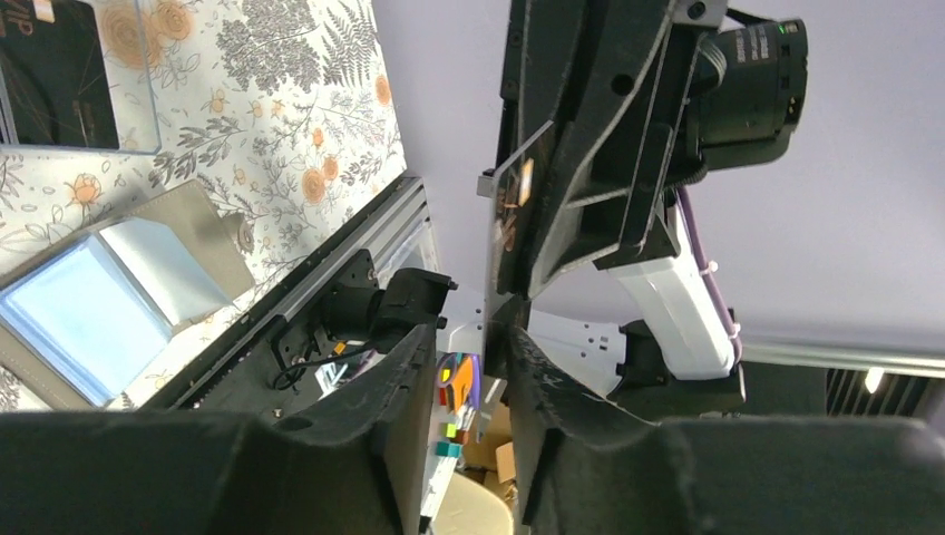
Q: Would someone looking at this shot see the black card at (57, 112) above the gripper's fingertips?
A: yes
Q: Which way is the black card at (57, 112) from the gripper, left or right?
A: left
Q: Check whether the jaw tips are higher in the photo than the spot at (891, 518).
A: yes
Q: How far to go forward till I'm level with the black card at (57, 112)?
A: 16.1 centimetres
